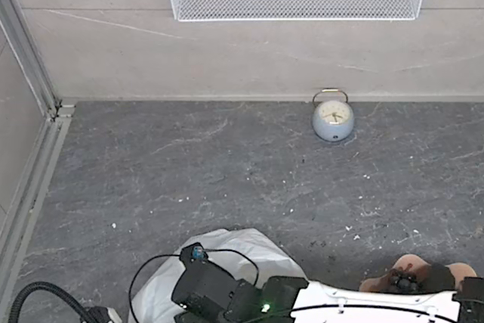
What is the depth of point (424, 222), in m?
1.03
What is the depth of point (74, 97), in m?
1.26
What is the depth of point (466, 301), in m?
0.52
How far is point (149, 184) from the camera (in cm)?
108.6
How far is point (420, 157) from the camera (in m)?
1.13
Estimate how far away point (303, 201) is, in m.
1.06
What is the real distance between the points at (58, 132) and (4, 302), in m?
0.40
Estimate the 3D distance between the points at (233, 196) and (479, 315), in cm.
60.4
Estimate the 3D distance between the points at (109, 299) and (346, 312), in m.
0.53
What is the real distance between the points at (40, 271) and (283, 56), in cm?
62.8
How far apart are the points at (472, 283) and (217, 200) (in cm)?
63.1
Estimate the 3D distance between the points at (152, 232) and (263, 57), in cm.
42.8
